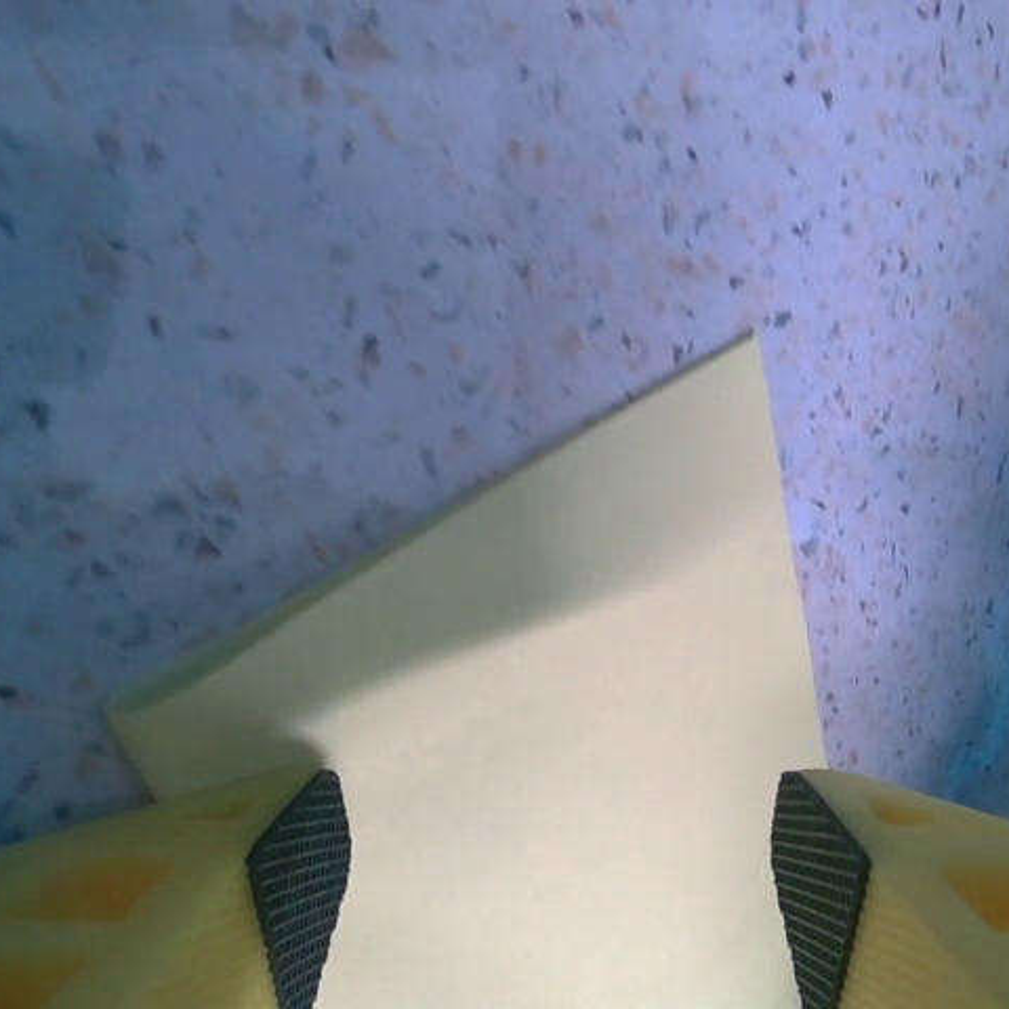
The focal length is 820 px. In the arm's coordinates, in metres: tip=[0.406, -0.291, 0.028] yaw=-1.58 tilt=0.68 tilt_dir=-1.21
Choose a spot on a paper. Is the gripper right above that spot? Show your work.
Paper: at (566, 694)
Going straight down, the gripper lands at: (482, 745)
Gap right in the picture ≈ 0.013 m
Gap up in the picture ≈ 0.004 m
Picture right, in the arm's axes = (cos(yaw), sin(yaw)) = (cos(-1.58), sin(-1.58)) = (-0.009, -1.000)
Picture up, in the arm's axes = (-sin(yaw), cos(yaw)) = (1.000, -0.009)
Move = gap right × picture right + gap up × picture up = 0.013 × (-0.009, -1.000) + 0.004 × (1.000, -0.009) = (0.004, -0.013) m
New position = tip + move = (0.406, -0.291) + (0.004, -0.013) = (0.410, -0.304) m
Length of the move = √(0.004² + (-0.013)²) = 0.014 m
Lined up (within 0.02 m)? 0.014 < 0.02, so yes
